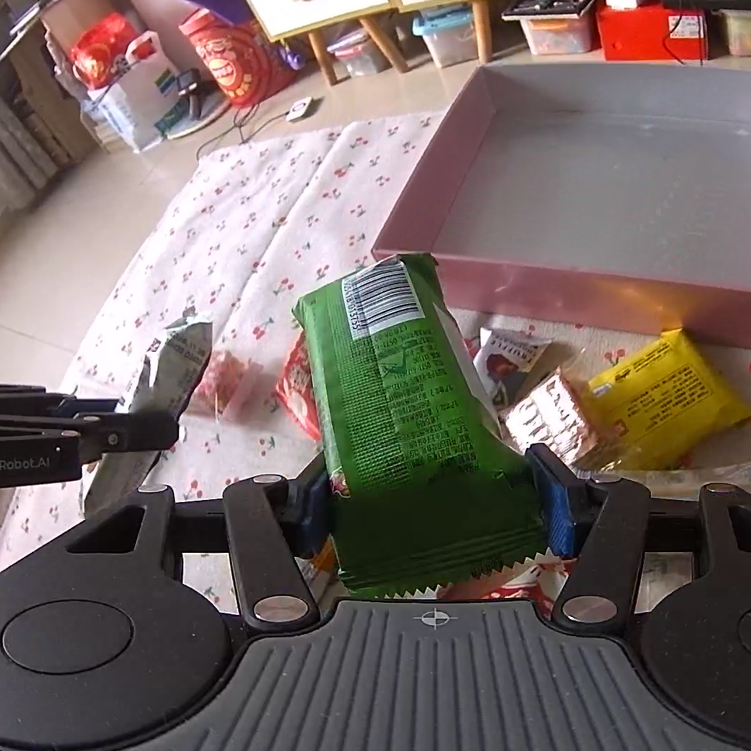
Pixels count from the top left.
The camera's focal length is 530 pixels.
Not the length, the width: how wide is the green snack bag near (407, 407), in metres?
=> Approximately 0.038 metres.
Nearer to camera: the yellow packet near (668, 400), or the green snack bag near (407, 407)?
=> It looks like the green snack bag is nearer.
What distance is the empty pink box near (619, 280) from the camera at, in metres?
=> About 0.222 metres from the camera.
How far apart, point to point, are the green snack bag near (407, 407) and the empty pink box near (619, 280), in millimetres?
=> I'd say 144 millimetres.
